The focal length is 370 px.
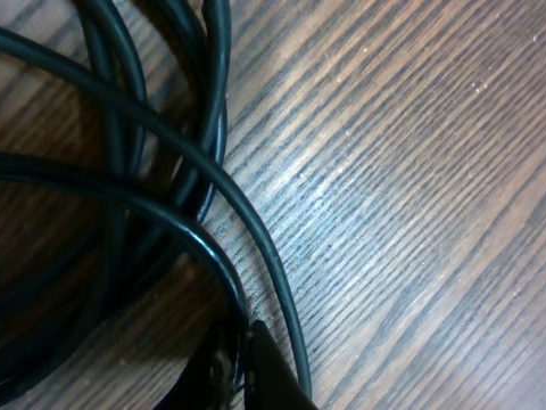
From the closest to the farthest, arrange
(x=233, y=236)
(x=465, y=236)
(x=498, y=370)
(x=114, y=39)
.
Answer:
(x=114, y=39) < (x=233, y=236) < (x=465, y=236) < (x=498, y=370)

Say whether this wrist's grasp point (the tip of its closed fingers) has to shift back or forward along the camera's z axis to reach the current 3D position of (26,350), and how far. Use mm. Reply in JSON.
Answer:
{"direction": "back", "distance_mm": 20}

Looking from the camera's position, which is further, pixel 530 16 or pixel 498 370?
pixel 498 370

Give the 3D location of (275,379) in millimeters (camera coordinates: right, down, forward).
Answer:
(0, 30, 63)

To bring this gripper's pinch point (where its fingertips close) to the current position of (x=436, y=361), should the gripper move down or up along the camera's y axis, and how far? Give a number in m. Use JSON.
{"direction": "down", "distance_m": 0.021}

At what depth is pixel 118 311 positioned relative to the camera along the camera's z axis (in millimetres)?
82

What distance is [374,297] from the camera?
111mm

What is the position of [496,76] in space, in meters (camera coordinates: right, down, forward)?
(0.058, -0.033, 0.101)

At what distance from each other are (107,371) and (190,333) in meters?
0.022

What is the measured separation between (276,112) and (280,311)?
2.06 inches

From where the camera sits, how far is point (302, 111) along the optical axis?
0.273 ft

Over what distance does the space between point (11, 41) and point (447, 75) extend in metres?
0.094

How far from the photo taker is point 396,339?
122 mm

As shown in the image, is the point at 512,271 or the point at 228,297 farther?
the point at 512,271

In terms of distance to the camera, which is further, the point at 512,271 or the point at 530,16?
the point at 512,271

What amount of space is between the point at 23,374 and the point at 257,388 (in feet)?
0.183

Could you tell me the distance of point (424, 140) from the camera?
9.9cm

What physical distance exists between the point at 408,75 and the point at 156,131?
0.061 metres

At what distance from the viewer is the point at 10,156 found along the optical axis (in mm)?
63

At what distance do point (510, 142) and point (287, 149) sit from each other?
6.9cm

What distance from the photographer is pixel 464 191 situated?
0.362ft

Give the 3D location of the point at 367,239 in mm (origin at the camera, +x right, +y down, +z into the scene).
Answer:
(25, 9, 103)

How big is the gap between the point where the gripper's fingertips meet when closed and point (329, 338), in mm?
30

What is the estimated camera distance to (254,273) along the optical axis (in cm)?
9.3

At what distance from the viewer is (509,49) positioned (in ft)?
0.325

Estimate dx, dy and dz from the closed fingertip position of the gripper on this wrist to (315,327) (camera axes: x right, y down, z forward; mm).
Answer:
(21, 1, 12)

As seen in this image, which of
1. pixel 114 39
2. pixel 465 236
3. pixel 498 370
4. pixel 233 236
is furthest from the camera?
pixel 498 370
